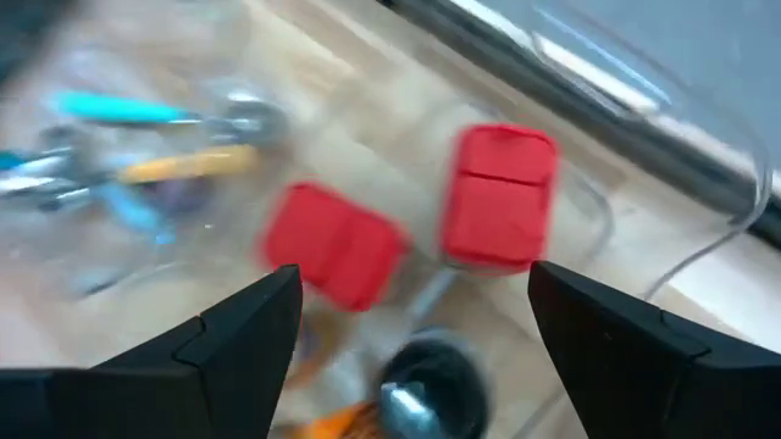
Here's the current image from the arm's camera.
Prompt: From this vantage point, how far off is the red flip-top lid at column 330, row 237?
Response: about 183 mm

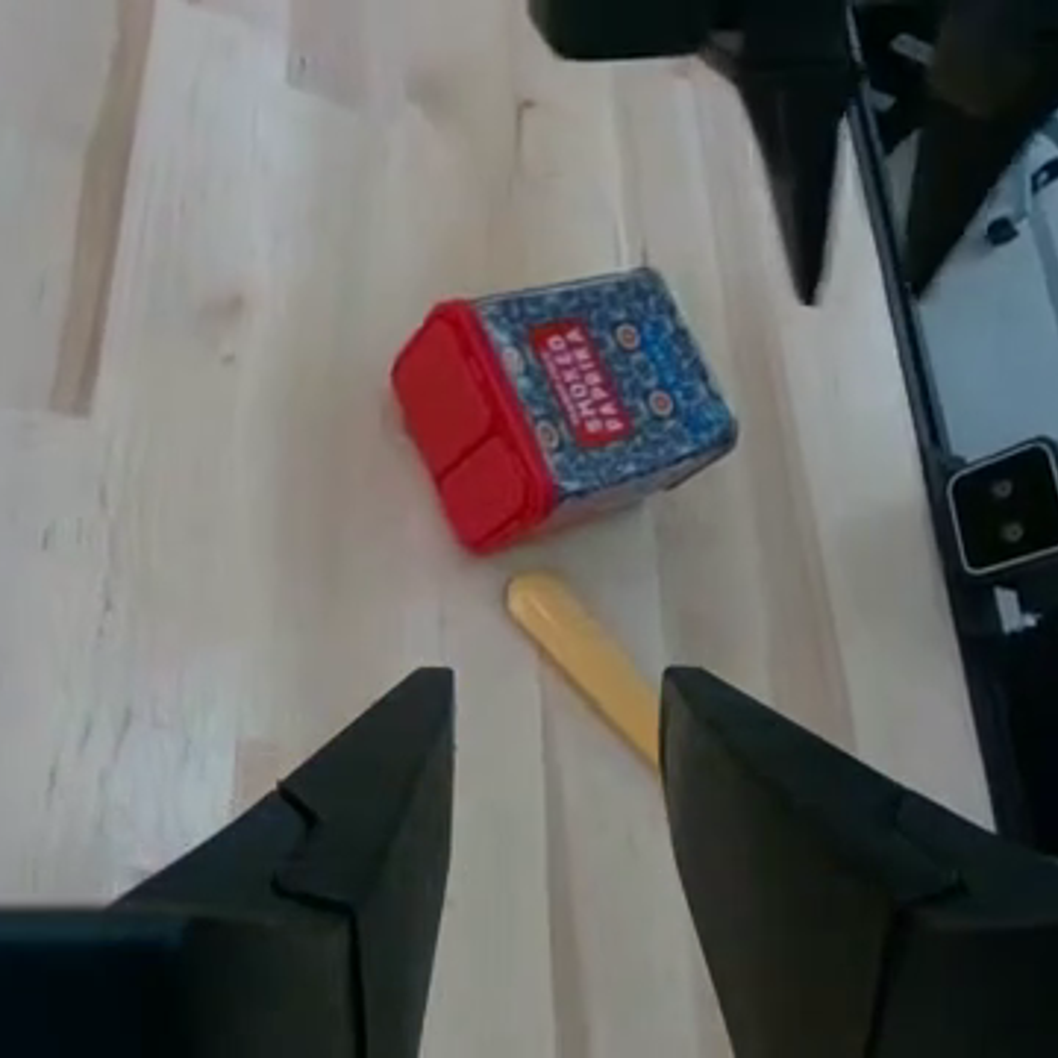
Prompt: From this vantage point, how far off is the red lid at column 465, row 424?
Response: about 261 mm

